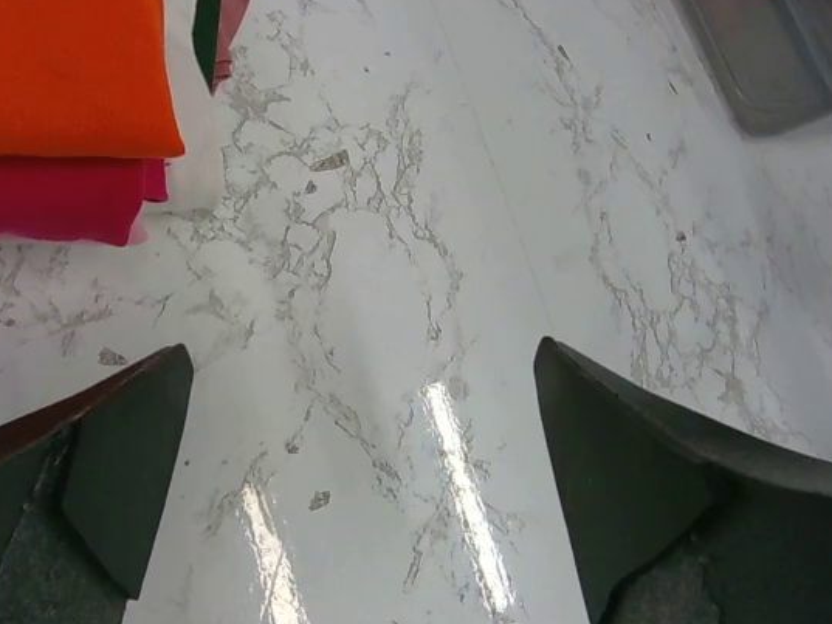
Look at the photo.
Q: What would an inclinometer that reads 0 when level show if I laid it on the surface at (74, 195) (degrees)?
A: 42
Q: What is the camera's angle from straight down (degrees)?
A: 36
